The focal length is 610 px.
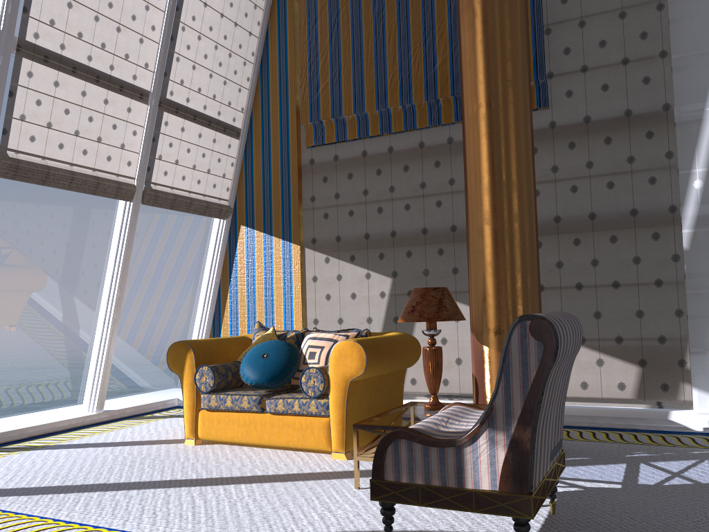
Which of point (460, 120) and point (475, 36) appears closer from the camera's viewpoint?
point (475, 36)

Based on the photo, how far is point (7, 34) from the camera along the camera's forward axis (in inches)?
182

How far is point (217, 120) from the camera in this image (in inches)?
270

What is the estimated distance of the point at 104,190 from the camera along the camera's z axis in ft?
18.6

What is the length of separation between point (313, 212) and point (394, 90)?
1595 mm

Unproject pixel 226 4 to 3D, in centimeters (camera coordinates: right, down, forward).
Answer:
(-153, -289, 662)

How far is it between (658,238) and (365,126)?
10.2 feet

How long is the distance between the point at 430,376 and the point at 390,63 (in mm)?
3764

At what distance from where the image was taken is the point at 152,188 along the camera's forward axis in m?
6.19

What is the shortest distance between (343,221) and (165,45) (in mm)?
2482

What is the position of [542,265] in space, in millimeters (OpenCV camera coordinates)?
(1647, -65, 5790)

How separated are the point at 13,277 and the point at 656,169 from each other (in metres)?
26.4

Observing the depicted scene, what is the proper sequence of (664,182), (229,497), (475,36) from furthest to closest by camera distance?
(664,182)
(475,36)
(229,497)

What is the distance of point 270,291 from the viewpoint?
707 centimetres

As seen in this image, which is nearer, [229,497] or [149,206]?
[229,497]

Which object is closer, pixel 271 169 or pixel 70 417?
pixel 70 417

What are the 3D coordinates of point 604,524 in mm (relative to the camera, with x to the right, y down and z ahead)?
(1084, 1153, 2816)

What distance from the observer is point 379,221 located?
655 cm

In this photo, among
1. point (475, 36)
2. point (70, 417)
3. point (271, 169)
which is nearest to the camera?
point (475, 36)

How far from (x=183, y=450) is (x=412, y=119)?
3867 mm

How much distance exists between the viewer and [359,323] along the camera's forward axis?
6.60 meters

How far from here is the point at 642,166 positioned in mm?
5452

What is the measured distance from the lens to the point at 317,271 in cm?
685
